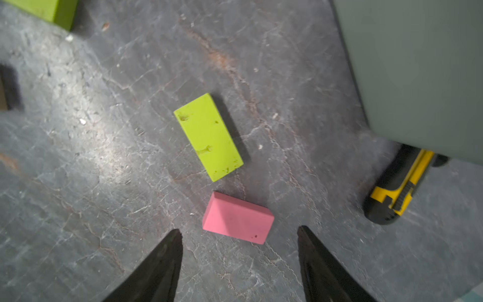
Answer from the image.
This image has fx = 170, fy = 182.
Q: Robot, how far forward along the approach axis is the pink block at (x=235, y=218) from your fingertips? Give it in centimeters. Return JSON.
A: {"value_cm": 4}
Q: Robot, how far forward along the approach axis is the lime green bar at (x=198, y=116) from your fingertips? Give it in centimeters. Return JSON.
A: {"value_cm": 6}
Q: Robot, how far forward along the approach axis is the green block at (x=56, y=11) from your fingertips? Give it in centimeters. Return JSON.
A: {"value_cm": 6}
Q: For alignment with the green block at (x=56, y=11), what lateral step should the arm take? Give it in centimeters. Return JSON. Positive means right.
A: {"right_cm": -11}
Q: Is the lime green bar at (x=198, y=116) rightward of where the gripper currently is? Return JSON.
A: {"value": false}
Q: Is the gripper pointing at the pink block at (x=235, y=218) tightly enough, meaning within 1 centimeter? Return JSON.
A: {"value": false}
